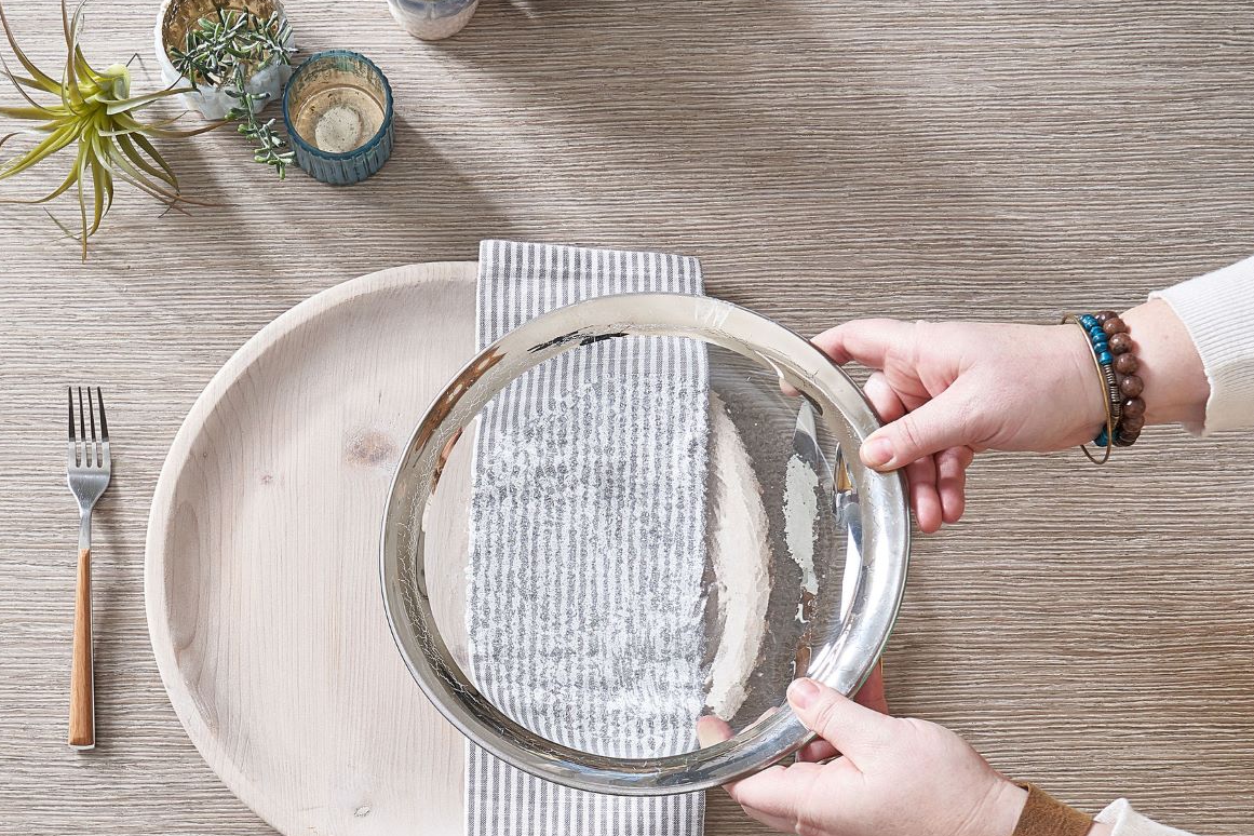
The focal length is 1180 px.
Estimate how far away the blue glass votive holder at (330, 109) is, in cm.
79.6
